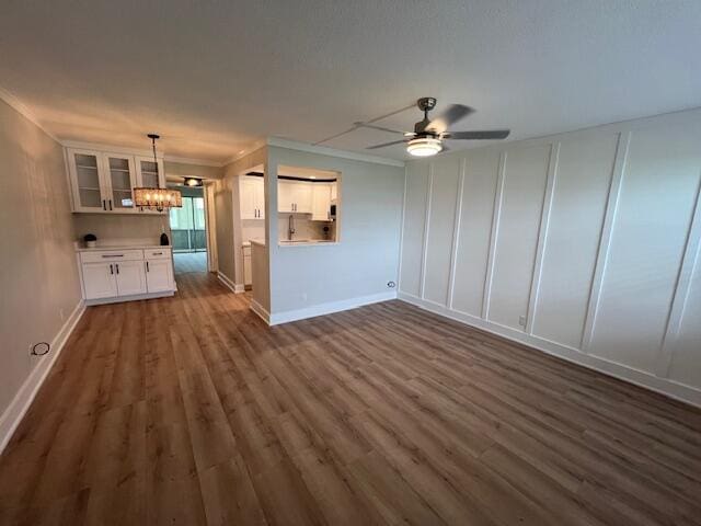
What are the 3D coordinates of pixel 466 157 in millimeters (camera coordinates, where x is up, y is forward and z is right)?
(1486, 4098, 1625)

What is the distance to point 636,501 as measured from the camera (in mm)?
1680

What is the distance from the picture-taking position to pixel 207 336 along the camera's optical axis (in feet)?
11.9

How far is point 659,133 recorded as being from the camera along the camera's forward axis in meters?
2.61

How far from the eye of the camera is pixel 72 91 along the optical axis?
7.77 ft

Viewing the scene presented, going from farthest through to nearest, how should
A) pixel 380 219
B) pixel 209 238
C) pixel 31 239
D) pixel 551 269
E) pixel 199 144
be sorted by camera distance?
pixel 209 238 → pixel 380 219 → pixel 199 144 → pixel 551 269 → pixel 31 239

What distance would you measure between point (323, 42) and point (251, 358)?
2.87 metres

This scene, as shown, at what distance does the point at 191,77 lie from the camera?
2053 mm

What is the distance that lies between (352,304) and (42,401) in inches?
141

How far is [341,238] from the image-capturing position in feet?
14.8

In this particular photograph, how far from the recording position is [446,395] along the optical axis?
2.61 meters

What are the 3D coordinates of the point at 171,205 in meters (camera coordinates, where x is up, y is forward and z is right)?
(0.83, 4.23, -2.60)

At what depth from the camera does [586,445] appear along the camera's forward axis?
2084mm

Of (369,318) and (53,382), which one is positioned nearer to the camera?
(53,382)

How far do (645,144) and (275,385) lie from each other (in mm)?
4073

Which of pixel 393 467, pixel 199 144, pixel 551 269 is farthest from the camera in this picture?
pixel 199 144

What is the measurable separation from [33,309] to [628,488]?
470 cm

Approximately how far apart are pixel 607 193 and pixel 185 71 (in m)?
3.87

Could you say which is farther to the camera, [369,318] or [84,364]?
[369,318]

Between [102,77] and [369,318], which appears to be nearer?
[102,77]

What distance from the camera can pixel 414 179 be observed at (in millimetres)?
4891

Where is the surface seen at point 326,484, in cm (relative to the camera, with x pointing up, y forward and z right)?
(-131, 173, -14)

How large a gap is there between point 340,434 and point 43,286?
325cm
